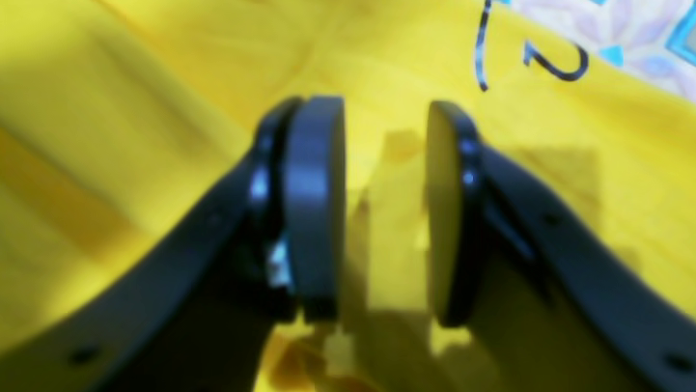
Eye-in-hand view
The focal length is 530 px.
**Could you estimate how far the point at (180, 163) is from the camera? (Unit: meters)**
From the look of it, the point at (180, 163) is 0.160 m from the camera.

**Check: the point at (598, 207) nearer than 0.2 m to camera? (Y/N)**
Y.

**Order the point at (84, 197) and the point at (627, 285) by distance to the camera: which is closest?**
Of the two, the point at (84, 197) and the point at (627, 285), the one nearest the camera is the point at (627, 285).

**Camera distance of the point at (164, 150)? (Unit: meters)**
Relative to the camera, the point at (164, 150) sits at a depth of 0.160 m.

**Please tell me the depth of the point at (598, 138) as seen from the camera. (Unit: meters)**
The point at (598, 138) is at a depth of 0.176 m.

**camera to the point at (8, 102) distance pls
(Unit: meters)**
The estimated depth of the point at (8, 102) from the camera is 0.162 m.

